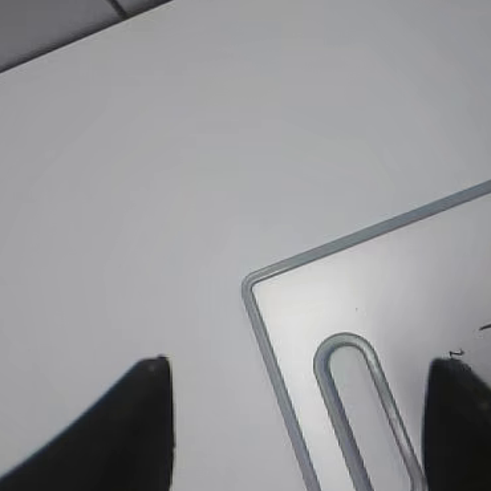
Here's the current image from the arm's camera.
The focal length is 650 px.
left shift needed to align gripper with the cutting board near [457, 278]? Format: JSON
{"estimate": false}
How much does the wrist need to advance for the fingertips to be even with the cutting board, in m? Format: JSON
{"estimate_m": 0.260}
